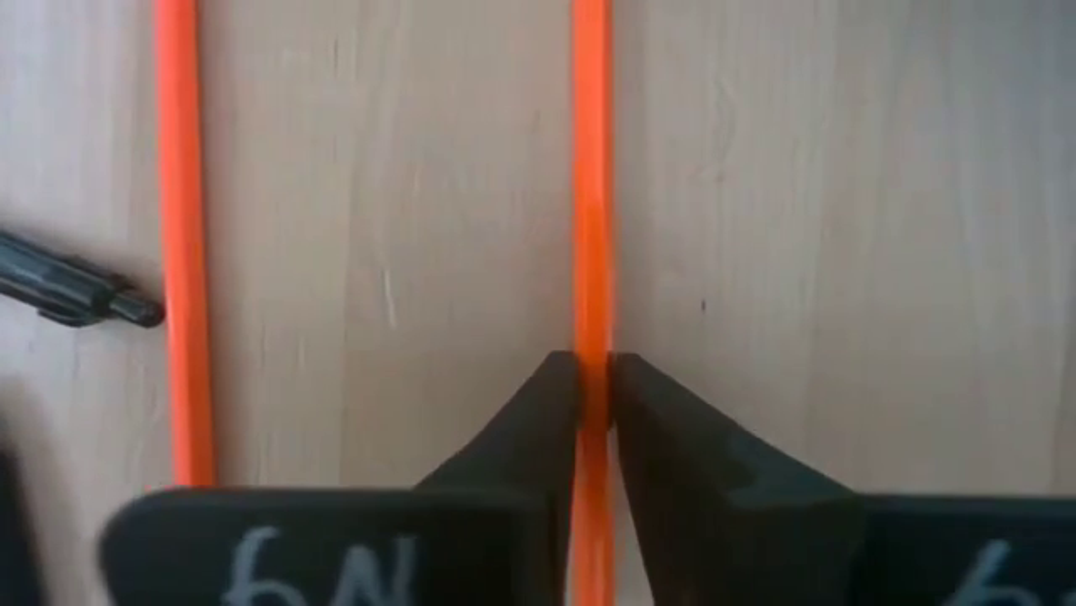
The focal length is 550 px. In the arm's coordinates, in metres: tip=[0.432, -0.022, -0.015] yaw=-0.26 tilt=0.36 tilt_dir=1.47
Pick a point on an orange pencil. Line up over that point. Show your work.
Orange pencil: at (590, 201)
Going straight down, the gripper lands at: (588, 394)
Error right in the image ≈ 0.000 m
Error up in the image ≈ 0.037 m
Image right, in the arm's axes = (cos(yaw), sin(yaw)) = (cos(-0.26), sin(-0.26)) = (0.966, -0.257)
Image up, in the arm's axes = (-sin(yaw), cos(yaw)) = (0.257, 0.966)
Move = error right * image right + error up * image up = 0.000 * (0.966, -0.257) + 0.037 * (0.257, 0.966) = (0.010, 0.036) m
Goal = tip + move = (0.432, -0.022) + (0.010, 0.036) = (0.442, 0.014) m
Distance to move = sqrt(0.010^2 + 0.036^2) = 0.037 m
Lined up before moving (within 0.02 m)? 0.037 >= 0.02, so no
